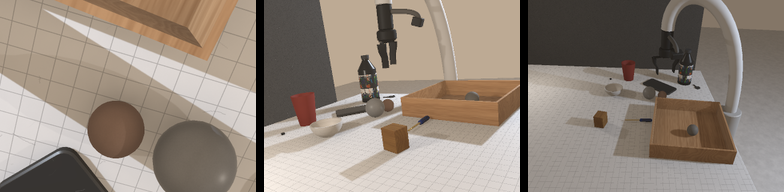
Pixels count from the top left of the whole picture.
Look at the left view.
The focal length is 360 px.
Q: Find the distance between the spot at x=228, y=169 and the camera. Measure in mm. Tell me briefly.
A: The spot at x=228, y=169 has a depth from the camera of 227 mm.
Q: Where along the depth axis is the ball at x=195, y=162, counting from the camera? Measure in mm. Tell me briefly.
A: The ball at x=195, y=162 sits 222 mm from the camera.
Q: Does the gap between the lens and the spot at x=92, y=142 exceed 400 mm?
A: no
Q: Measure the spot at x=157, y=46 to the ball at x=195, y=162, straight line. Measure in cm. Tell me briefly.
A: Taking depth into account, the spot at x=157, y=46 and the ball at x=195, y=162 are 8.2 cm apart.
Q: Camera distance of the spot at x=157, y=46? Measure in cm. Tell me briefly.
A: The spot at x=157, y=46 sits 24.7 cm from the camera.
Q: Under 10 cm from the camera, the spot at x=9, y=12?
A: no
